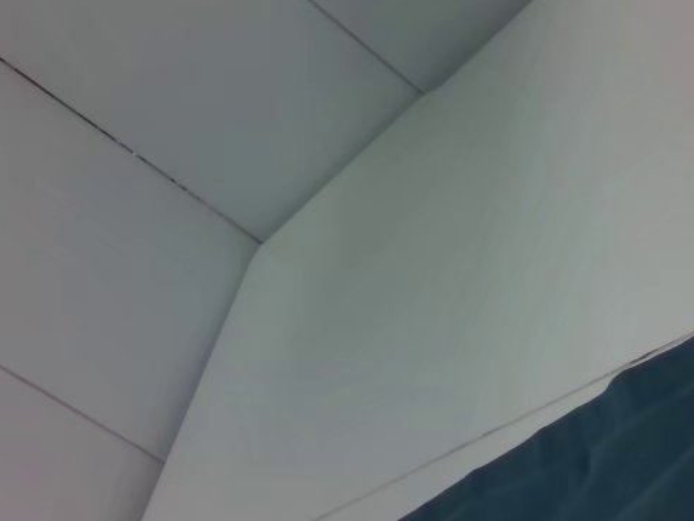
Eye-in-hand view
The camera's distance to pixel column 209, row 412 comes out to 1060 mm.
The estimated distance from pixel column 209, row 412 to pixel column 86, row 357 is 193 mm.
From the lens, pixel column 553, row 65 is about 810 mm away.
Of pixel column 440, row 445 and pixel column 83, row 314, the camera is closer to pixel column 440, row 445.
Looking through the camera, pixel column 86, row 357 is about 1125 mm away.
